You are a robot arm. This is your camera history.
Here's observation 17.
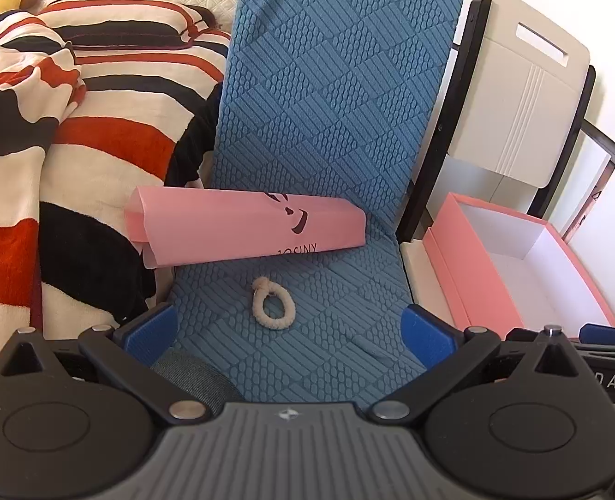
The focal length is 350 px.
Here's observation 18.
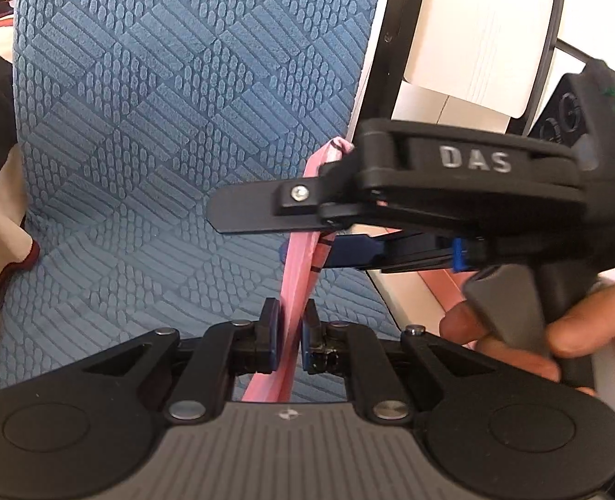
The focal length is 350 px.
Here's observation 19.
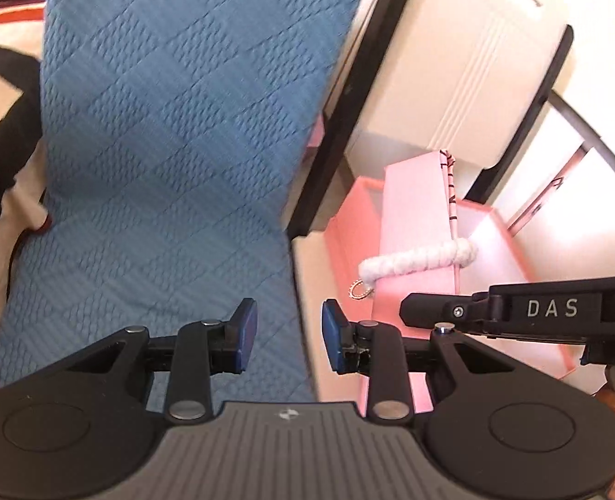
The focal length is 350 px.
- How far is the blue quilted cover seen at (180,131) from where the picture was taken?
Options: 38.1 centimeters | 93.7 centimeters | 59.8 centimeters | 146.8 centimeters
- 38.1 centimeters
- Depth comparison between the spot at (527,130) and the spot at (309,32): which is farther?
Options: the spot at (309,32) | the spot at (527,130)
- the spot at (527,130)
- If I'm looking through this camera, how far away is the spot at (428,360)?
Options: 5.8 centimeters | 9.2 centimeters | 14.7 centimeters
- 9.2 centimeters
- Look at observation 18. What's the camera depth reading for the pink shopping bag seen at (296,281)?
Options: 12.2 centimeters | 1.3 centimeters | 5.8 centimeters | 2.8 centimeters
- 12.2 centimeters
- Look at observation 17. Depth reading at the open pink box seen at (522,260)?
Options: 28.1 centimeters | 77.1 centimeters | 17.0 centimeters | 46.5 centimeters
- 77.1 centimeters
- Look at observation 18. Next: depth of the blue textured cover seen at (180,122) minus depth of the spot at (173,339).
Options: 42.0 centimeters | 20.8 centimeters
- 20.8 centimeters
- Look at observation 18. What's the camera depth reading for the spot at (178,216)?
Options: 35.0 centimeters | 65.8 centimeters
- 35.0 centimeters
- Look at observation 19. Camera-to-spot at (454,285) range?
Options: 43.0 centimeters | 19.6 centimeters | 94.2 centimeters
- 19.6 centimeters
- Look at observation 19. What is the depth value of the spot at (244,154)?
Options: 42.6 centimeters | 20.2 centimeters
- 42.6 centimeters
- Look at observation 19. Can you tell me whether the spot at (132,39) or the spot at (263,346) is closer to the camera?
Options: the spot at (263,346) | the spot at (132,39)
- the spot at (132,39)
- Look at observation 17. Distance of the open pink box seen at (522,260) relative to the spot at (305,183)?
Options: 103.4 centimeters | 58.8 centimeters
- 58.8 centimeters
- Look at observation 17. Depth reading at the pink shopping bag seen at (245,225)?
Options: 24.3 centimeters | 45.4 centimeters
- 45.4 centimeters
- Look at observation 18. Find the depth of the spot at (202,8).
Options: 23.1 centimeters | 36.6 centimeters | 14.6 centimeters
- 23.1 centimeters
